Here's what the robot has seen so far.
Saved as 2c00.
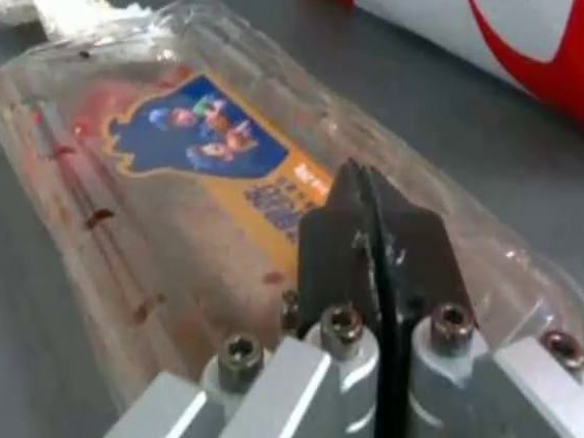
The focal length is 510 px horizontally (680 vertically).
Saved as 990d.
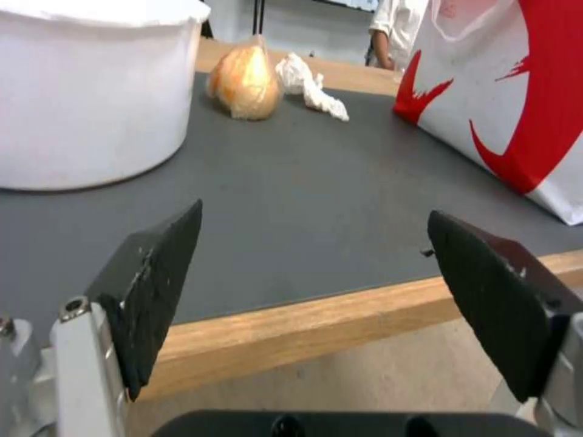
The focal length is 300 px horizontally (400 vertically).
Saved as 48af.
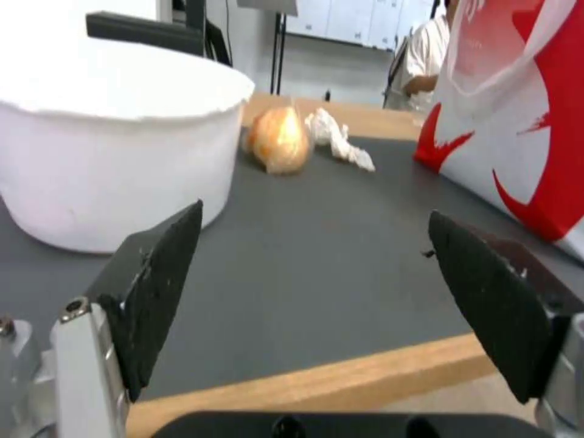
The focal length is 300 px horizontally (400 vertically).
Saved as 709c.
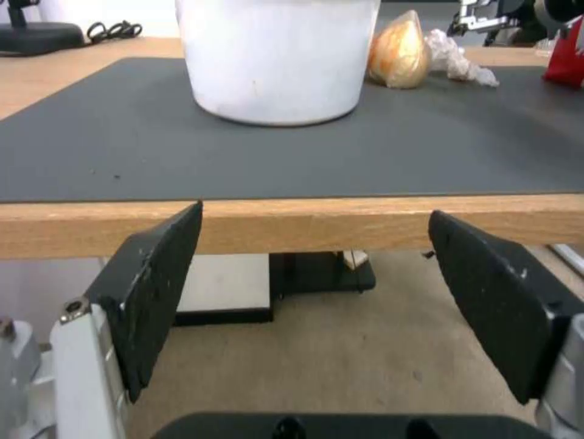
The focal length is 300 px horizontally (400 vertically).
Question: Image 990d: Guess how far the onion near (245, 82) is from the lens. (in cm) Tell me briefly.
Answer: That's 33.6 cm.

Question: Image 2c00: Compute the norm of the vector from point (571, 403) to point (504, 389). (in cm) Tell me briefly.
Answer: Straight line: 1.0 cm.

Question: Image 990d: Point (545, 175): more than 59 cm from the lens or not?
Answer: nope

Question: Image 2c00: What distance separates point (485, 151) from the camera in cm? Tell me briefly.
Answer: Somewhere near 24.1 cm.

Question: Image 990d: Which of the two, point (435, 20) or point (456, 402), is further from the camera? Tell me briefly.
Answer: The more distant is point (456, 402).

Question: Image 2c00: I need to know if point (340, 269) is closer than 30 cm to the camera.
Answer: yep

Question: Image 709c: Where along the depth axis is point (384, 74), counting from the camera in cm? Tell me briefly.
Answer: It's about 39.1 cm away.

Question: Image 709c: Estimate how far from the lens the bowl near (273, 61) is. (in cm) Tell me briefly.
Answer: Maybe 23.7 cm.

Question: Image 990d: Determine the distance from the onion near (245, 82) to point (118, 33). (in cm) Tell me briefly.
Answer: Just about 17.9 cm.

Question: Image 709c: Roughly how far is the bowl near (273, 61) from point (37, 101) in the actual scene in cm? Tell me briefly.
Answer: Looks like 25.4 cm.

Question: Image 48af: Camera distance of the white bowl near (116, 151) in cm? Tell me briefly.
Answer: I'd estimate 18.1 cm.

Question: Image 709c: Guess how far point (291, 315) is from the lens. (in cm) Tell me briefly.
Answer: I'd say 116.5 cm.

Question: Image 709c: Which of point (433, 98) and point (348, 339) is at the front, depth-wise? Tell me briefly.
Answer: Point (433, 98) is the nearer one.

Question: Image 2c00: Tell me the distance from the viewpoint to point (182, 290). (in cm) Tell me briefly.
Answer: It's about 17.0 cm away.

